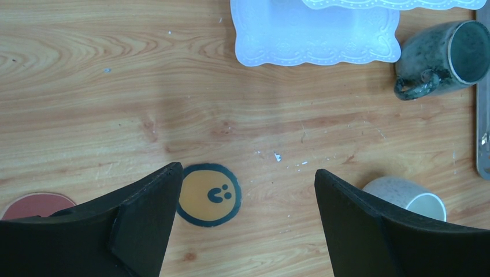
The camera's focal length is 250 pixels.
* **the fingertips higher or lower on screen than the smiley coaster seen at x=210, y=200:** Higher
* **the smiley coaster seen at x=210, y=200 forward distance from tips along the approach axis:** 6.5cm
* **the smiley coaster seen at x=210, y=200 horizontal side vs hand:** Left
